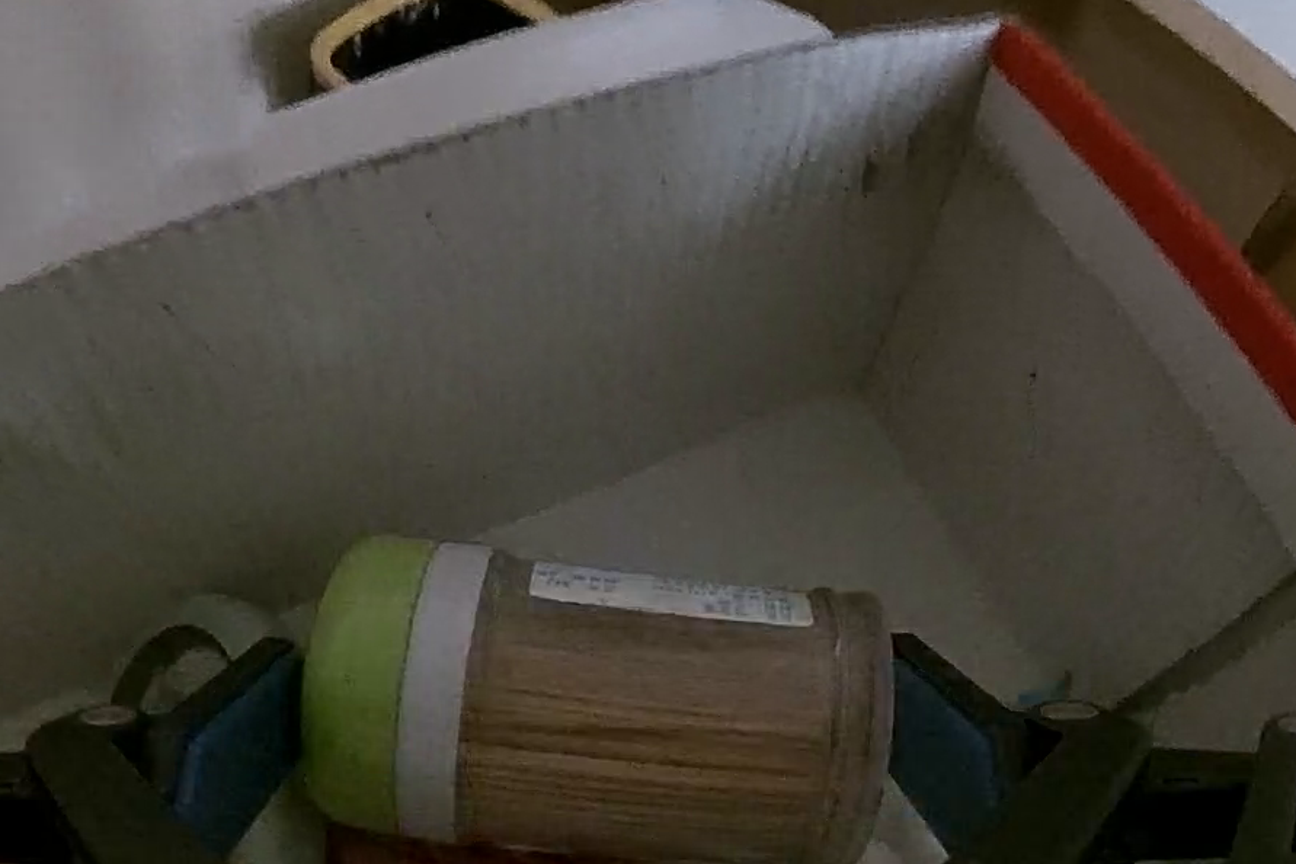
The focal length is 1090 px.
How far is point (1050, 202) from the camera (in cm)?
16.7
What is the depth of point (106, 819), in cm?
7.6
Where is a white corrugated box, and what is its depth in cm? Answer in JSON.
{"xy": [307, 326], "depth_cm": 14.7}
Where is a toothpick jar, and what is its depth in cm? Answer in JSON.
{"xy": [601, 706], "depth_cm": 12.4}
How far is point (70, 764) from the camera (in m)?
0.084
